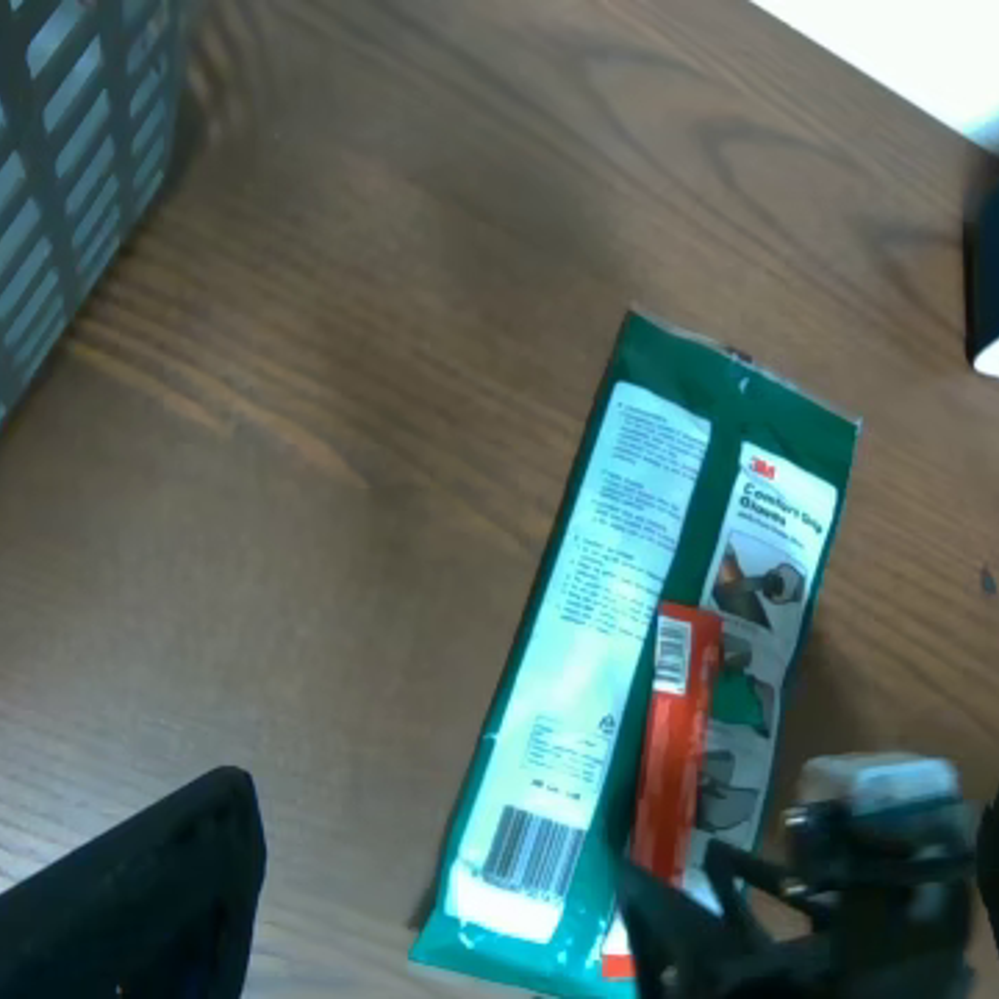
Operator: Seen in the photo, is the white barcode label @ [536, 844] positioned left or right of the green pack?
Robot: left
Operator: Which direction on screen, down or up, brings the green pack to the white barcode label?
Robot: down
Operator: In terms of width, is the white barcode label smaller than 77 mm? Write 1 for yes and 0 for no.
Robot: 1
